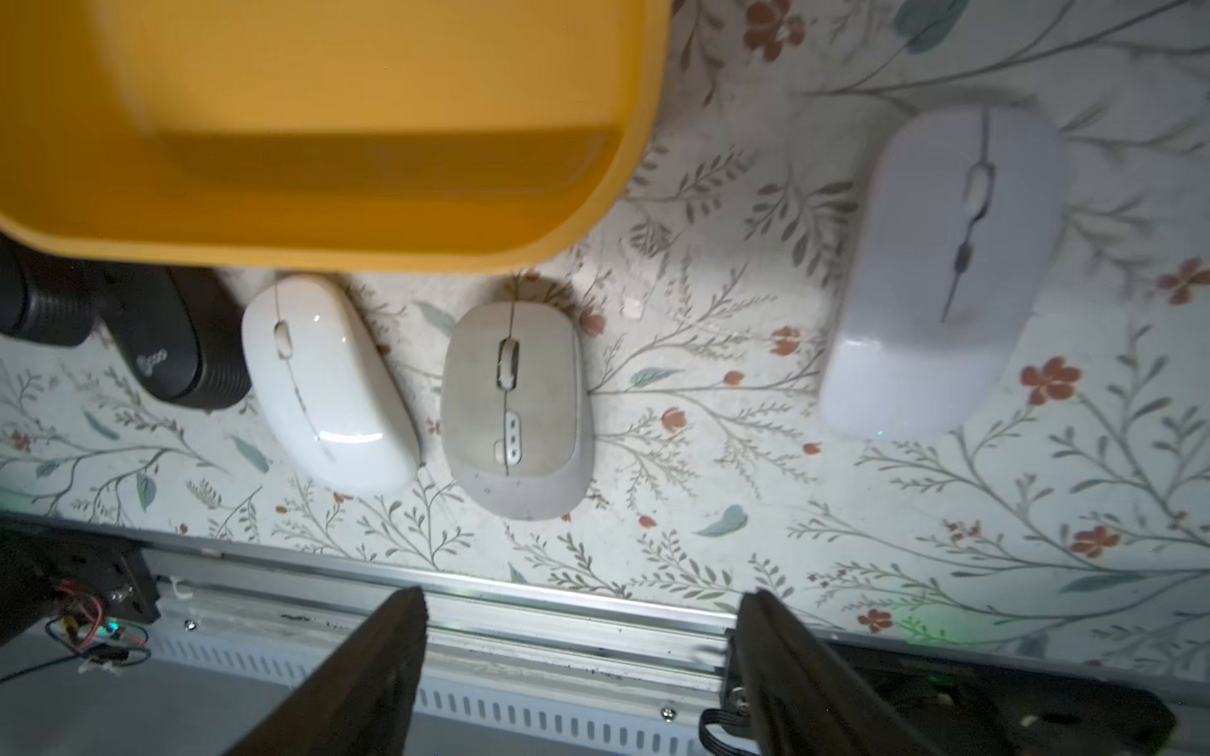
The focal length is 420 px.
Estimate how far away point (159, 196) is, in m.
0.181
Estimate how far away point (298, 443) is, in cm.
20.3
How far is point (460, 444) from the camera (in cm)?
18.1
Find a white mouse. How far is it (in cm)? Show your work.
Position in the image: (942, 276)
Opposite edges: (853, 249), (1037, 294)
Size in pixels = sqrt((1037 - 853)^2 + (294 - 249)^2) = 189 px
True size ≈ 6.0 cm
Distance = focal length * true size / size in pixels = 420 * 6.0 / 189 = 13.3 cm
